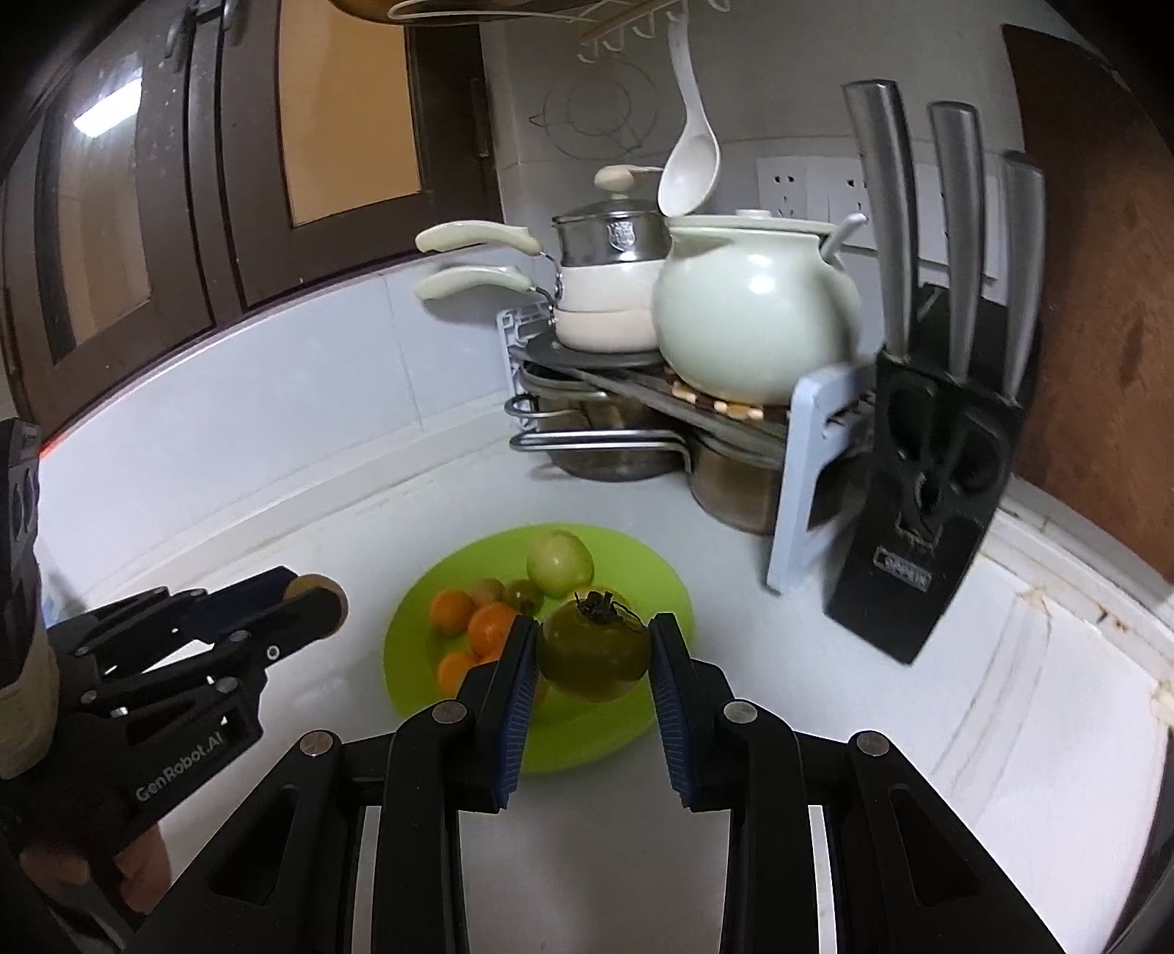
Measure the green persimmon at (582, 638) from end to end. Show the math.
Actual size ~ 2.7 cm
Edge pixels: (554, 610), (632, 688)
Size in the image = sqrt((632 - 554)**2 + (688 - 610)**2) = 110 px
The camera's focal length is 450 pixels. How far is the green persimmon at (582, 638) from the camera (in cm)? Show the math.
Distance from the camera = focal length * actual size / size in the image = 450 * 2.7 / 110 = 11.0 cm
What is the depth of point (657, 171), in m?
0.35
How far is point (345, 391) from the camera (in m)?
0.46
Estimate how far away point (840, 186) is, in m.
0.30
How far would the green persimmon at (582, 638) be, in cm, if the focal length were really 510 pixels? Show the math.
Distance from the camera = focal length * actual size / size in the image = 510 * 2.7 / 110 = 12.5 cm
